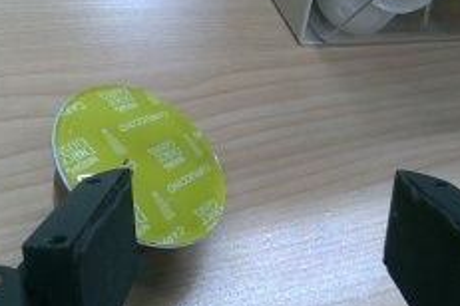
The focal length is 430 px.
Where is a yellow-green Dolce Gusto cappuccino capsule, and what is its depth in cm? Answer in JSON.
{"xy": [118, 130], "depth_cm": 12.1}
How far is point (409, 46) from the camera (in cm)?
24.6
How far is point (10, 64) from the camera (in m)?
0.179
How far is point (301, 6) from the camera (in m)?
0.218
